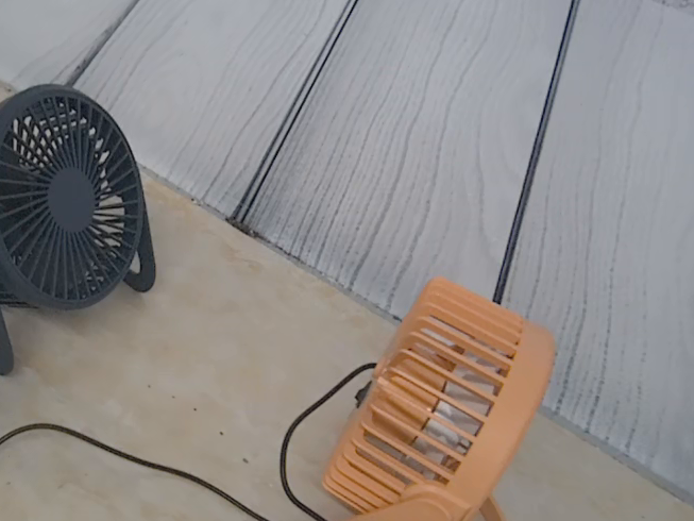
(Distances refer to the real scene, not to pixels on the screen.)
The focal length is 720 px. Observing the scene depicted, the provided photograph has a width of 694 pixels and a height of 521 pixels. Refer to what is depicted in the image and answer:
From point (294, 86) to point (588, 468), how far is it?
329 millimetres

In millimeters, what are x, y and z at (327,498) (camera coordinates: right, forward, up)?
(-13, 432, -133)

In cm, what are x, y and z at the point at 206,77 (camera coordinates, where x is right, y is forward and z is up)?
(-11.8, 59.8, 14.0)

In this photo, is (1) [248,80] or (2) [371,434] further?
(1) [248,80]

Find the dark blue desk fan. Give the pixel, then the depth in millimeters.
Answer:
(47, 198), 393 millimeters

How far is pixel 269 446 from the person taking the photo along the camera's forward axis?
1.453 feet

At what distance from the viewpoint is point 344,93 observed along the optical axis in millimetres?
569

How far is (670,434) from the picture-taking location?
0.578 meters

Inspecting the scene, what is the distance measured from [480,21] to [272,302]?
0.726 ft

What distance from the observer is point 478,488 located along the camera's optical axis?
34.3cm

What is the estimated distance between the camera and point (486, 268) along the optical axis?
58.1cm

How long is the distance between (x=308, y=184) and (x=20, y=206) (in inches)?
10.66

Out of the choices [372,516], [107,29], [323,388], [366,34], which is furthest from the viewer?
[107,29]

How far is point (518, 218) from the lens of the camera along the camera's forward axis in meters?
0.562

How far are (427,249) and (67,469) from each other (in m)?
0.325

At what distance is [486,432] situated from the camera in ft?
1.128

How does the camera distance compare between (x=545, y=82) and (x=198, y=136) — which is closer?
(x=545, y=82)

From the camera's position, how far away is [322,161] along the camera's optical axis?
23.30 inches
